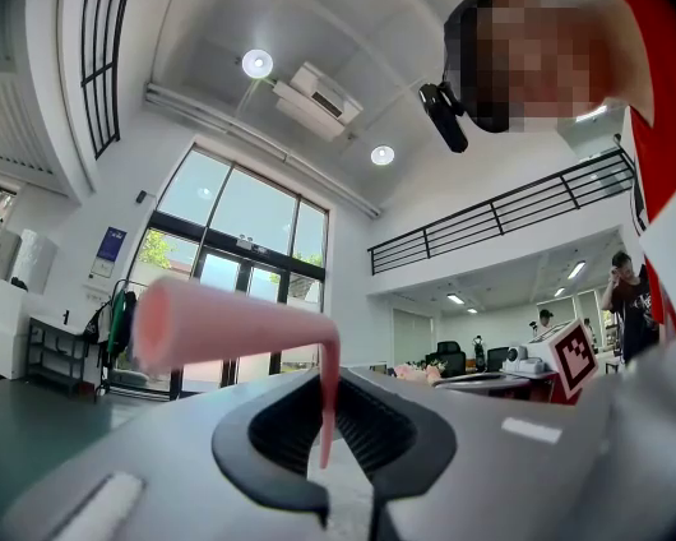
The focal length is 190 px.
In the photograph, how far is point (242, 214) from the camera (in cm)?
333.0

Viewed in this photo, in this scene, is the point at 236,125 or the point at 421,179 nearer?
the point at 236,125

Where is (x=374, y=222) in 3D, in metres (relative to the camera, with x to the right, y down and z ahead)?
(1.047, -1.380, 5.414)

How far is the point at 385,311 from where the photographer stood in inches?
201.12

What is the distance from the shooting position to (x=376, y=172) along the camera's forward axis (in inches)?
206.98

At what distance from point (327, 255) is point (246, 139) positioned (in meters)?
2.986

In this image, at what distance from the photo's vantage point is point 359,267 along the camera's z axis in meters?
4.772

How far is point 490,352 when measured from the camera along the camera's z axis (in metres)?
2.599

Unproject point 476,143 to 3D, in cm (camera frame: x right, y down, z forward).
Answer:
(327.4, -300.4, 353.4)

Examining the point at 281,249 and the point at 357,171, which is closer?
the point at 281,249

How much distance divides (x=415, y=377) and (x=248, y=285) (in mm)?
3182

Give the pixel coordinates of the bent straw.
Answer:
[232,324]

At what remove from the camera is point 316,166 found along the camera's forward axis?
3.998 metres

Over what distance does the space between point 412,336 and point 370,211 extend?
408.7 centimetres

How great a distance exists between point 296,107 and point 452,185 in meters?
3.669

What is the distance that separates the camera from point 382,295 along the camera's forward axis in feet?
16.872

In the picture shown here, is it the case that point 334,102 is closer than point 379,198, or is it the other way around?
point 334,102

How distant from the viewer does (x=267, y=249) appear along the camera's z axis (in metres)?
3.470
